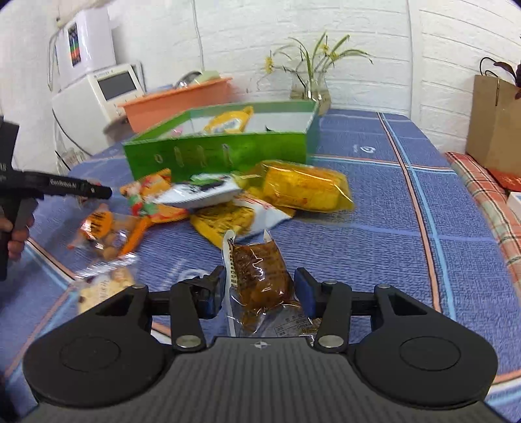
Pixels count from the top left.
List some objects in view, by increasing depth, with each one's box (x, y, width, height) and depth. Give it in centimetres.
clear cracker packet: [73, 253, 65, 61]; 17.2 cm
yellow bread bag: [236, 160, 118, 52]; 22.4 cm
green box: [124, 100, 195, 81]; 25.3 cm
orange snack bag: [120, 169, 69, 56]; 26.9 cm
glass flower vase: [290, 73, 41, 43]; 54.9 cm
orange plastic bin: [120, 77, 113, 56]; 58.0 cm
white machine with screen: [52, 64, 92, 90]; 67.1 cm

